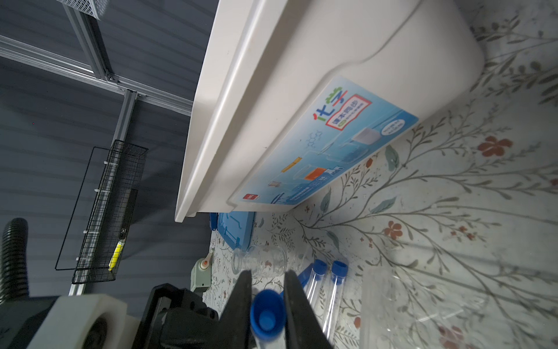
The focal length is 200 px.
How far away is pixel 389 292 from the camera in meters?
0.17

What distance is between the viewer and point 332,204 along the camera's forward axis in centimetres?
25.0

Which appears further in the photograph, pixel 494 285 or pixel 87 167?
pixel 87 167

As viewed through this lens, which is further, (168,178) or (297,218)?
(168,178)

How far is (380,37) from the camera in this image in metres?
0.10

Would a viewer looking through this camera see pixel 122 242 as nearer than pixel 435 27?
No

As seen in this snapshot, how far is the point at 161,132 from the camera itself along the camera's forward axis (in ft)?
2.58

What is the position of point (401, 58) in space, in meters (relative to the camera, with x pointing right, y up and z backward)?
(0.075, 0.059, -0.111)

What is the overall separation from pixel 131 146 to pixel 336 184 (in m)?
0.67

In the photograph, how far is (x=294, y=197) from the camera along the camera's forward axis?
26.5cm

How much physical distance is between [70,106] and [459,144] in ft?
3.21

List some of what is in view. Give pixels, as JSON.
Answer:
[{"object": "small glass vessel", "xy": [262, 261]}]

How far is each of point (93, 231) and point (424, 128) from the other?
851mm

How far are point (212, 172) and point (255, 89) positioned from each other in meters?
0.09

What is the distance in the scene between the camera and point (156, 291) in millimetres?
165

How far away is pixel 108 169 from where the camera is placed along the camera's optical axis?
2.181 feet

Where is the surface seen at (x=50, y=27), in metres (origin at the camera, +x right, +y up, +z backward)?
(-0.607, 0.372, -0.542)

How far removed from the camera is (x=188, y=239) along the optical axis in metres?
0.77
